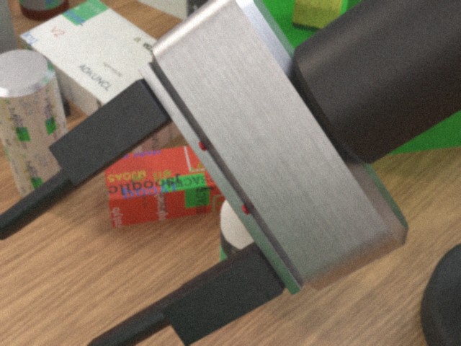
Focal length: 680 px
Q: distance between the can at [29, 117] and the point at [0, 156]? Report lengths in centimetres. Roughly is fine.
14
Now determine: the point at [376, 32] or the can at [29, 117], which is farther from the camera?
can at [29, 117]
please estimate depth for the point at [197, 43]
Report lengths in centimetres. Roughly is fine.
29
